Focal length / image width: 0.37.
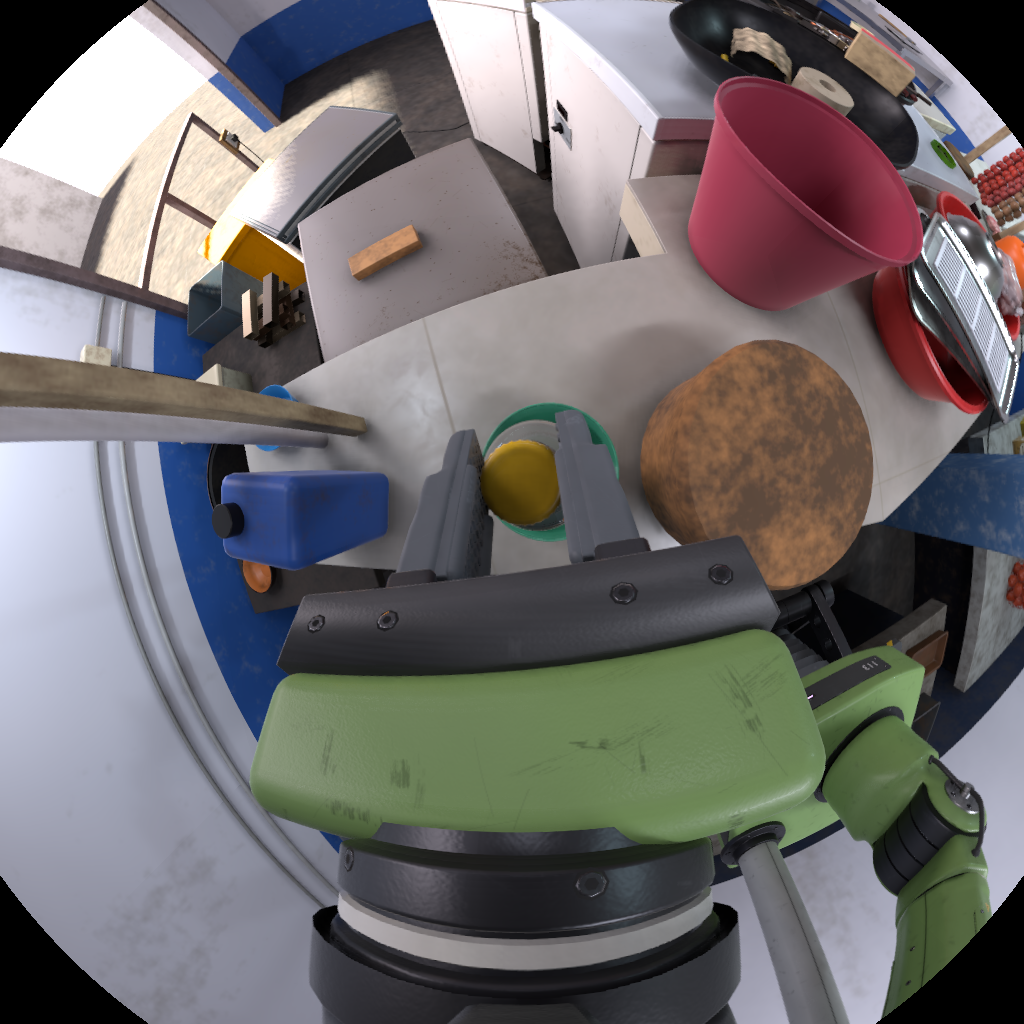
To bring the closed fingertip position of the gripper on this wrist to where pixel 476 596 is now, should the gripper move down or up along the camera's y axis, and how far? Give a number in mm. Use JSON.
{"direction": "down", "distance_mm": 40}

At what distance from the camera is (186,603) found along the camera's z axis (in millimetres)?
696

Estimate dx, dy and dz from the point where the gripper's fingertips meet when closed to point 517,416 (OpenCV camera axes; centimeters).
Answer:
(0.1, -6.5, 19.9)

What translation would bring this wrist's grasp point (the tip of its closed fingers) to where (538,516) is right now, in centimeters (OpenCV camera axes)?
(0.6, 2.7, -1.8)

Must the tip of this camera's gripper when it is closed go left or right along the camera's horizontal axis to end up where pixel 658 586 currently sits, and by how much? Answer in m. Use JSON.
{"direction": "right", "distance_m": 0.021}

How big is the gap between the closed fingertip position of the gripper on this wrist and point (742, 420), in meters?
0.223

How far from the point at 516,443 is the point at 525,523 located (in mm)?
28

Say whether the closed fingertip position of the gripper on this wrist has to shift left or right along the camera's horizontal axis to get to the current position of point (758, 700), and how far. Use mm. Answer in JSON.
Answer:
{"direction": "right", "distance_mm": 30}

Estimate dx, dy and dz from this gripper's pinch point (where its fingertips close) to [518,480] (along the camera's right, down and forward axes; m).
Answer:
(-0.001, 0.014, -0.019)

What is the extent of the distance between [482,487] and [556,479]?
2.6cm

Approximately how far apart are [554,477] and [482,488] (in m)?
0.026

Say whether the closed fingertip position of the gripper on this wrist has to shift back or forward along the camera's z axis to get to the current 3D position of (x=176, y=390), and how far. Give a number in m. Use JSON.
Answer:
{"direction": "forward", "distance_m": 0.026}

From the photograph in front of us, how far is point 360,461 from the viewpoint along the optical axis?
1.563 ft

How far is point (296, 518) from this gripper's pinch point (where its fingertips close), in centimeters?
23.1

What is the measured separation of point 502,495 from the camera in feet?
0.440

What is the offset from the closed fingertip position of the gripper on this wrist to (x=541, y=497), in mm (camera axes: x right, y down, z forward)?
(7, 20, -19)

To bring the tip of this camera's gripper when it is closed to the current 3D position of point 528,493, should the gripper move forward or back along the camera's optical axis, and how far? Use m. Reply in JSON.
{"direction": "back", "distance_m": 0.019}

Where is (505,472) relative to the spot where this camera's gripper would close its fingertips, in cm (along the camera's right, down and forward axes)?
(-0.6, 1.1, -1.9)

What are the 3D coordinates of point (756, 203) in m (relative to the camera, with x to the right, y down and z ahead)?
(0.225, -0.284, 0.213)

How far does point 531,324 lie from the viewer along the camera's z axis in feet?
1.410
